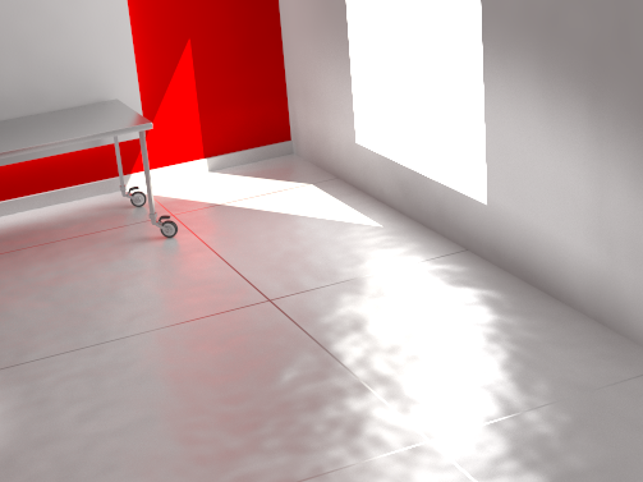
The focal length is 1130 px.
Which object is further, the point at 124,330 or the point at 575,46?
the point at 124,330

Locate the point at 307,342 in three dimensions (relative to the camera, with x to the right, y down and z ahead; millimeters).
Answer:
(-65, 446, 5039)

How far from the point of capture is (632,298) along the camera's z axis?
477 cm

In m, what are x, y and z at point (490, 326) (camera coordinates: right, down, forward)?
(0.73, 0.37, 5.05)

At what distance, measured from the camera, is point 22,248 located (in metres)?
6.43

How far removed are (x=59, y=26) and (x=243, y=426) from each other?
317 cm

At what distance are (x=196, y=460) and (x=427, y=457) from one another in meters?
0.84

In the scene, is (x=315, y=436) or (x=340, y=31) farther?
(x=340, y=31)

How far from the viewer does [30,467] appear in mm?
4207

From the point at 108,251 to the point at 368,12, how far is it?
80.5 inches

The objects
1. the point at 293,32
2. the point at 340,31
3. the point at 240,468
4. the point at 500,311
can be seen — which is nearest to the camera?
the point at 240,468

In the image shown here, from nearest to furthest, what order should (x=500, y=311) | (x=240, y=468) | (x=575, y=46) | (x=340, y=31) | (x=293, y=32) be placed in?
(x=240, y=468) < (x=575, y=46) < (x=500, y=311) < (x=340, y=31) < (x=293, y=32)

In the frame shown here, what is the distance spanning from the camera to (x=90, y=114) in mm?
6460

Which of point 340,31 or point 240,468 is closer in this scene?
point 240,468

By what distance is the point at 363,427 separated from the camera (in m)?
4.32

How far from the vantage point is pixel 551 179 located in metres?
5.09

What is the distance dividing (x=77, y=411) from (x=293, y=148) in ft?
11.6

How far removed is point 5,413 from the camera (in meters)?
4.61

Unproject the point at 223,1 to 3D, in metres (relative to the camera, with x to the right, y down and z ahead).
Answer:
(-0.63, -1.54, 7.25)

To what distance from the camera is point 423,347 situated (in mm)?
4913

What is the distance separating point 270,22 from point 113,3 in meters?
1.20

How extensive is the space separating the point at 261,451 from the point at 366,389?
1.94 ft

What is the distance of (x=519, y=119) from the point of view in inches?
205
